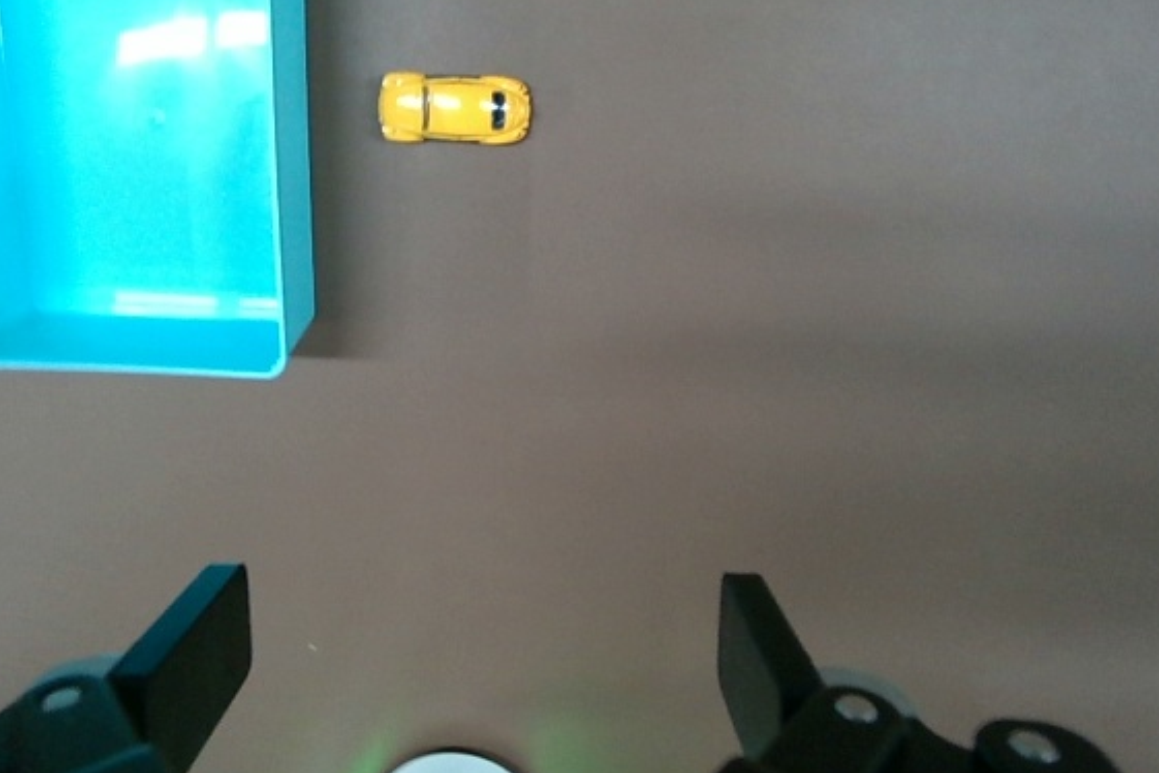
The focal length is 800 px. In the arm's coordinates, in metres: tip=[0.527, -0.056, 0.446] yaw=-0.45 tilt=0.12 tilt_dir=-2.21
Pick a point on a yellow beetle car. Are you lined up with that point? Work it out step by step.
Yellow beetle car: at (490, 108)
Going straight down, the gripper lands at: (535, 272)
Error right in the image: about -0.027 m
Error up in the image: about 0.119 m
Image right, in the arm's axes = (cos(yaw), sin(yaw)) = (cos(-0.45), sin(-0.45)) = (0.900, -0.435)
Image up, in the arm's axes = (-sin(yaw), cos(yaw)) = (0.435, 0.900)
Move = error right * image right + error up * image up = -0.027 * (0.900, -0.435) + 0.119 * (0.435, 0.900) = (0.027, 0.119) m
Target = tip + move = (0.527, -0.056) + (0.027, 0.119) = (0.554, 0.063) m
Distance to move = sqrt(0.027^2 + 0.119^2) = 0.122 m
Lined up (within 0.02 m)? 0.122 >= 0.02, so no
